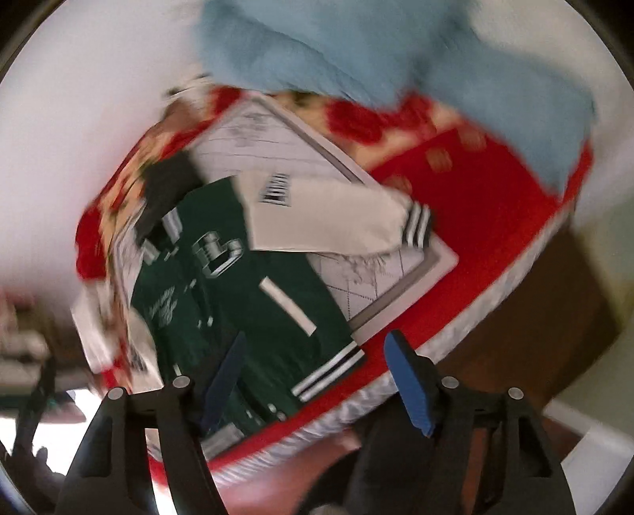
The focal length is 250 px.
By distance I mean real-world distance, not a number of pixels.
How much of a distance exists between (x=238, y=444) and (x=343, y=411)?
32.7 centimetres

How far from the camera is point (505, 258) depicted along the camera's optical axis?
490 millimetres

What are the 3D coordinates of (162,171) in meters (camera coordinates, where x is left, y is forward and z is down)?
(0.627, 0.817, -0.357)

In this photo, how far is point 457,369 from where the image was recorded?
2.985 ft

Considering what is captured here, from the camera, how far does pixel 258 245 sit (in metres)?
0.67

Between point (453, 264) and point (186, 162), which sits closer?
point (453, 264)

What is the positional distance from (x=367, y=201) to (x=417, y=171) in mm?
180

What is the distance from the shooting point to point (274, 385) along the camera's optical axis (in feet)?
1.79

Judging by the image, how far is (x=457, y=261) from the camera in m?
0.53

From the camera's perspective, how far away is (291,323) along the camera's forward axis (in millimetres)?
584

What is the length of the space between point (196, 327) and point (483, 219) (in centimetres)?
86.6

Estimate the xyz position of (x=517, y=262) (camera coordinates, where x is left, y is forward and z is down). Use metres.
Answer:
(-0.517, 0.479, 0.005)

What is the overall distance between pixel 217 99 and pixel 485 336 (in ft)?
5.44

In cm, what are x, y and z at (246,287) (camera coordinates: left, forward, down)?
(19.2, 64.8, 8.2)

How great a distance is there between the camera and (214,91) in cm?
92.4

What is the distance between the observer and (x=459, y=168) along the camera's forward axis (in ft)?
1.92

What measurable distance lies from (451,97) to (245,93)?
0.82 meters

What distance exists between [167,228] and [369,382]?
792mm

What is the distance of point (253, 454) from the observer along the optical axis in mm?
528

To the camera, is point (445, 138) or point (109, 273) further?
point (109, 273)

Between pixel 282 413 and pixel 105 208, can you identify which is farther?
pixel 105 208
